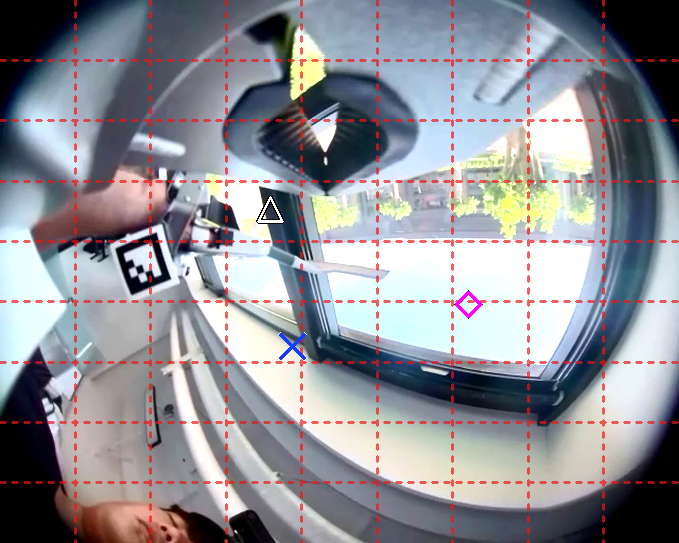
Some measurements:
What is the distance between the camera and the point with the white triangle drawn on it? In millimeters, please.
466
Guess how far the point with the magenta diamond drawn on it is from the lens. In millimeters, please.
371
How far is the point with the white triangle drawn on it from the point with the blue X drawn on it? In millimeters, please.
670
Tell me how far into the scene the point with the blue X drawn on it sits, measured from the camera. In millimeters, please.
789
